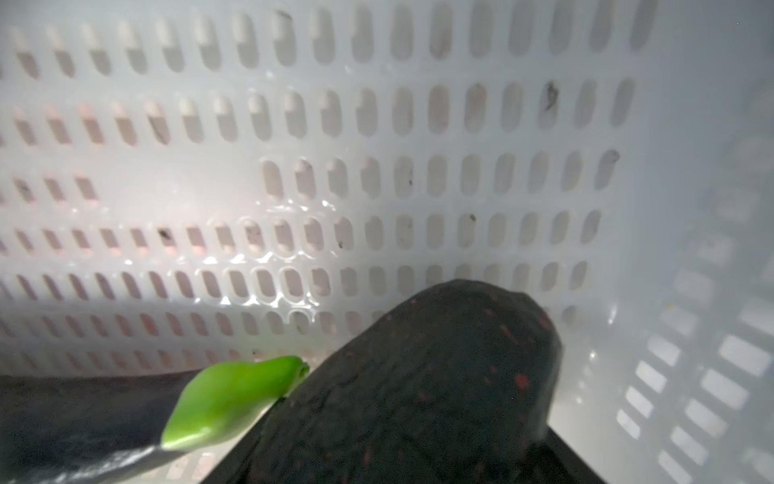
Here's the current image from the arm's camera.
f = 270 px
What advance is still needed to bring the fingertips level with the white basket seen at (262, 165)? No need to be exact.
2 cm or so.
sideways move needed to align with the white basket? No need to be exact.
For the white basket: 4 cm left.
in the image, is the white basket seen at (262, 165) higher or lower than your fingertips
In the image, the white basket seen at (262, 165) appears higher than the fingertips.
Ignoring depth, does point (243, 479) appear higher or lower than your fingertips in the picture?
In the picture, point (243, 479) appears lower than the fingertips.
